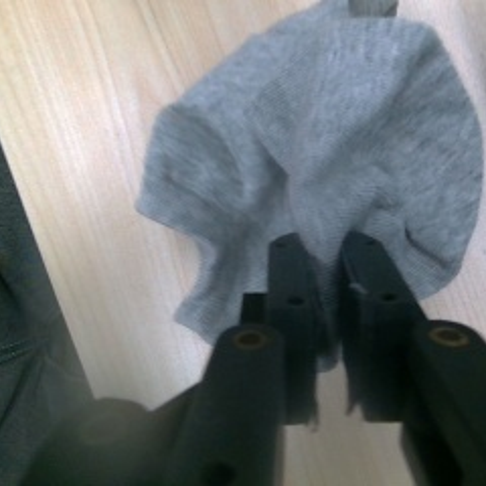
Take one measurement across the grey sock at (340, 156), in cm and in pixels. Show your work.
Real span: about 10.7 cm
Edges: (138, 199), (479, 127)
Apparent span = sqrt((479 - 138)^2 + (199 - 127)^2) = 349 px
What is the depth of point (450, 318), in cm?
15.6
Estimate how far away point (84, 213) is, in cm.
18.5
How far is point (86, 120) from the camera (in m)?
0.180
